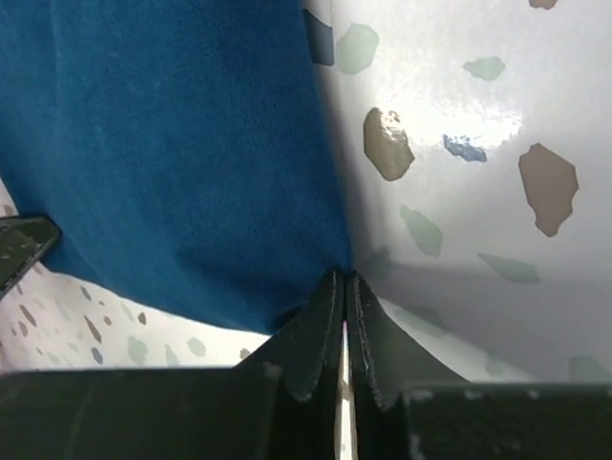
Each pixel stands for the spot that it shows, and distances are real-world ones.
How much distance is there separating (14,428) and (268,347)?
0.195ft

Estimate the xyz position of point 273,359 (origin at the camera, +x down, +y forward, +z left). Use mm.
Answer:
(22, 85, 5)

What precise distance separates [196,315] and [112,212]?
4.7 centimetres

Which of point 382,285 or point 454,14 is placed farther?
point 382,285

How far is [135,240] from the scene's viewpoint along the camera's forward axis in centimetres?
18.3

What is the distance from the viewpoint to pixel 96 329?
0.316 m

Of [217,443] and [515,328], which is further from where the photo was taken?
[515,328]

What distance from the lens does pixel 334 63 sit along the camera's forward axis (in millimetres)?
127

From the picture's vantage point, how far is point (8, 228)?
0.262m

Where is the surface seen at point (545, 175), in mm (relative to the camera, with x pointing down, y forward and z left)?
(-12, 104, -52)

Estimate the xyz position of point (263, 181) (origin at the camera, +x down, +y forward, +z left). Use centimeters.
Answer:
(-1.3, 14.2, 1.1)

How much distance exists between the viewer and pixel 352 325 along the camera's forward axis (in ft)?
0.351

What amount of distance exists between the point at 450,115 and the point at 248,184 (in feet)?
0.198

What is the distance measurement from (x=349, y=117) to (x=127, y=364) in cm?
23.8

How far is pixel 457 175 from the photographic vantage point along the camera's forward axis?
4.64 inches

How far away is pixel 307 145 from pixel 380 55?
0.030 meters

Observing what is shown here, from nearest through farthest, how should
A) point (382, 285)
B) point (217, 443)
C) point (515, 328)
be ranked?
point (217, 443)
point (515, 328)
point (382, 285)

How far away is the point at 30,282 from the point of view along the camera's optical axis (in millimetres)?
358

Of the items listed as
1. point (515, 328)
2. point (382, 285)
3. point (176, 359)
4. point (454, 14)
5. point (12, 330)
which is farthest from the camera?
point (12, 330)

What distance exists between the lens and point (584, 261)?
0.106 m

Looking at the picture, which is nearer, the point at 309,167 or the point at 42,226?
the point at 309,167

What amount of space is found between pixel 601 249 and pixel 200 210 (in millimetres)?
110

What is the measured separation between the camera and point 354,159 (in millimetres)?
136
